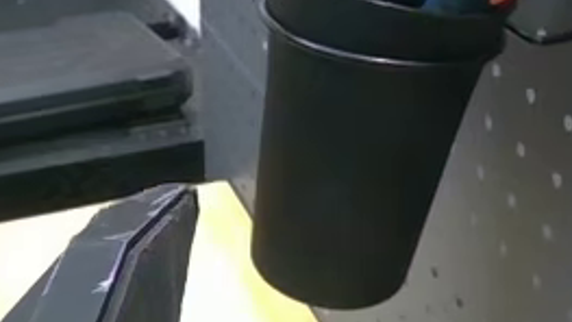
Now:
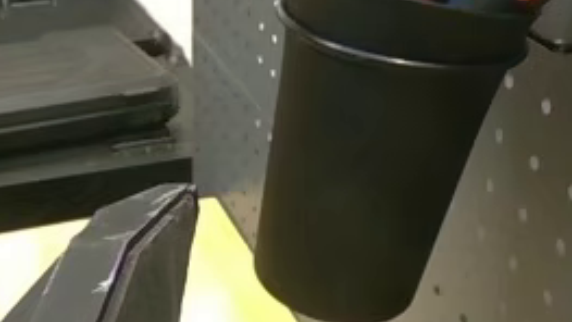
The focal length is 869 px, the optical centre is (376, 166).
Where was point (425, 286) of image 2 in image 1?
[417, 271]
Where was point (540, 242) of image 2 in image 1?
[527, 227]
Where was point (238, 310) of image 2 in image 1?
[246, 288]
